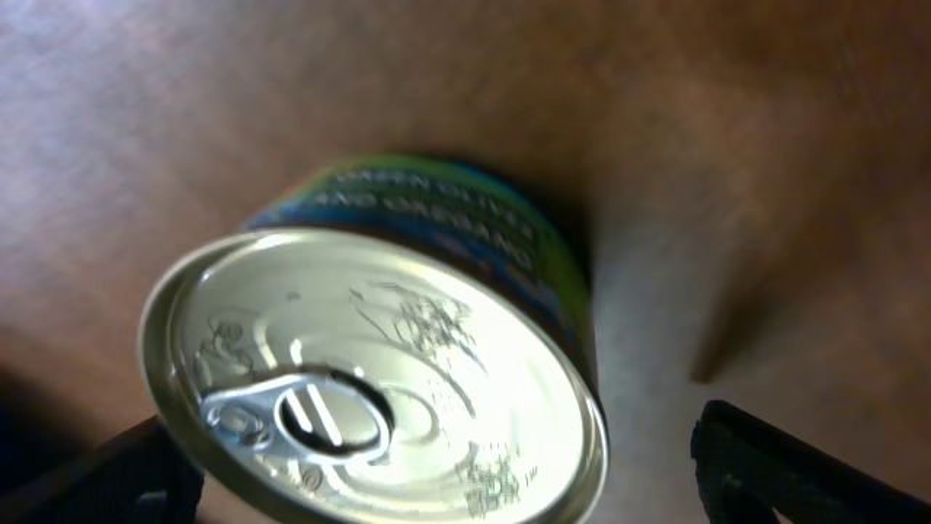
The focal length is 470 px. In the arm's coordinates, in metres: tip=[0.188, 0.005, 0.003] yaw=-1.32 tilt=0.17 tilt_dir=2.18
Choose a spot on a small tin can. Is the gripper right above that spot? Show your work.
Small tin can: pixel (377, 393)
Spot straight below the gripper: (461, 429)
Gap right in the image: about -0.010 m
Gap up in the image: about 0.024 m
Image right, in the arm's axes = (cos(yaw), sin(yaw)) = (cos(-1.32), sin(-1.32)) = (0.248, -0.969)
Image up, in the arm's axes = (-sin(yaw), cos(yaw)) = (0.969, 0.248)
Move = gap right * image right + gap up * image up = -0.010 * (0.248, -0.969) + 0.024 * (0.969, 0.248) = (0.021, 0.016) m
Goal = tip + move = (0.188, 0.005) + (0.021, 0.016) = (0.209, 0.021) m
Distance to move = sqrt(0.021^2 + 0.016^2) = 0.026 m
Lined up (within 0.02 m)? 0.026 >= 0.02, so no
